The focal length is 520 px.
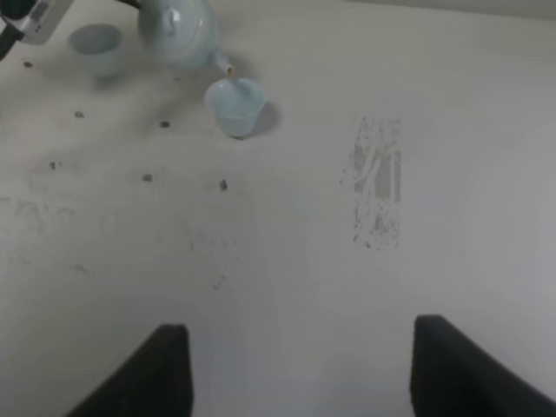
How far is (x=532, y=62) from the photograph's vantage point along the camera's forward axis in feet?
2.029

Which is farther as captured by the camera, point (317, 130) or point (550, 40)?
point (550, 40)

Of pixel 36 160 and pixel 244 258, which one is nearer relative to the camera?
pixel 244 258

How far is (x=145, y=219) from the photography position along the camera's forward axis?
47.0 centimetres

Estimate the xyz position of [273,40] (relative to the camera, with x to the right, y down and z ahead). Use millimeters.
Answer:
(-4, -211, 647)

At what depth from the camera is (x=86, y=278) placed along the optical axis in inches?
16.97

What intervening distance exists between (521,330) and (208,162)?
0.432 metres

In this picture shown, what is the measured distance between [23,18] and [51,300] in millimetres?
224

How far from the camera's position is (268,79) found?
598 millimetres

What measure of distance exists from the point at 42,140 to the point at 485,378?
0.518m

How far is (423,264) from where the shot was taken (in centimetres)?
43.9

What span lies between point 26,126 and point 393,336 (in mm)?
420

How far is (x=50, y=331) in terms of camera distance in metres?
0.401

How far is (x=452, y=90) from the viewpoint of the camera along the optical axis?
0.585 metres

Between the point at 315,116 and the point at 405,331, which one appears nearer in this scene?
the point at 405,331

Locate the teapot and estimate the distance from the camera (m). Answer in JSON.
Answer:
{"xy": [181, 29], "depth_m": 0.471}

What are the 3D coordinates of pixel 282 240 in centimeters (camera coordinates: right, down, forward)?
(0.6, 2.5, 45.6)

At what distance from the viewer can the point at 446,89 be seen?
0.587m
